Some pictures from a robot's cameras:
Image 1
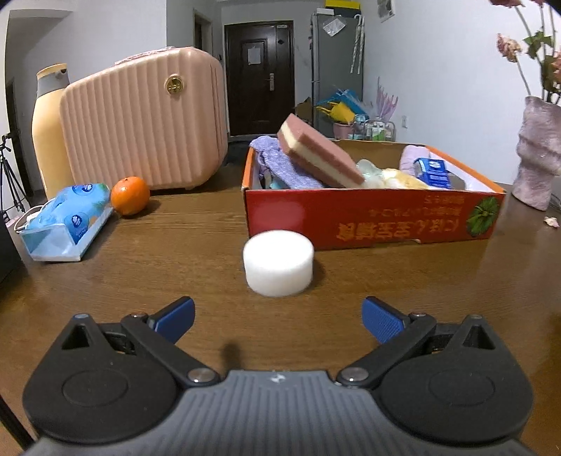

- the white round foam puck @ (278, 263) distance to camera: 0.21 meters.
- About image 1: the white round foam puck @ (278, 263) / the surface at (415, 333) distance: 0.14 meters.
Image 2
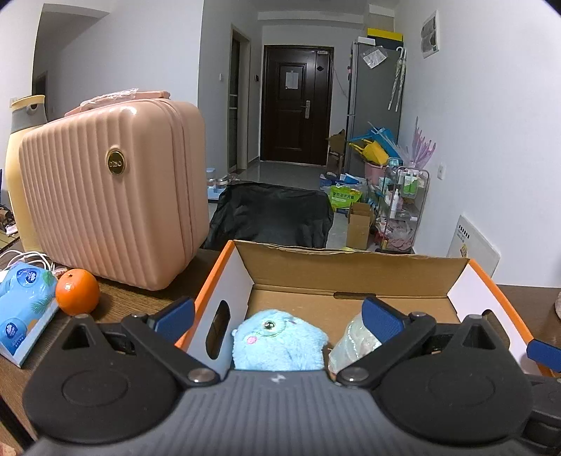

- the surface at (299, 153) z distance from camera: 4.51 meters.
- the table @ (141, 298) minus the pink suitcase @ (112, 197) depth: 0.06 meters.
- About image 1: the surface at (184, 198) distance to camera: 0.40 meters.
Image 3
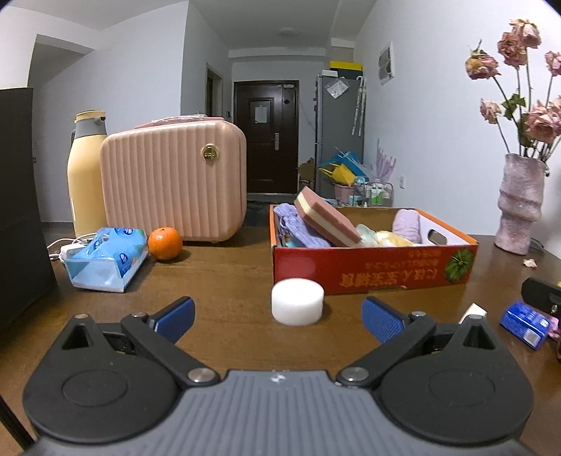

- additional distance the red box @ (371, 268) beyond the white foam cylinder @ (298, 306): 0.05 meters.
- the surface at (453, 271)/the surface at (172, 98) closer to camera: The surface at (453, 271).
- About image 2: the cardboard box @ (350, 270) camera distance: 0.32 meters.
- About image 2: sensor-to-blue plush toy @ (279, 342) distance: 0.22 meters.
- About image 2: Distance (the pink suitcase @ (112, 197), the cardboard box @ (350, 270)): 0.30 meters.
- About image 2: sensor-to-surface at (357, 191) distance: 2.43 meters.
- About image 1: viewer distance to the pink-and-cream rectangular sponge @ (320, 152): 0.26 meters.
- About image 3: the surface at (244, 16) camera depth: 2.55 meters.
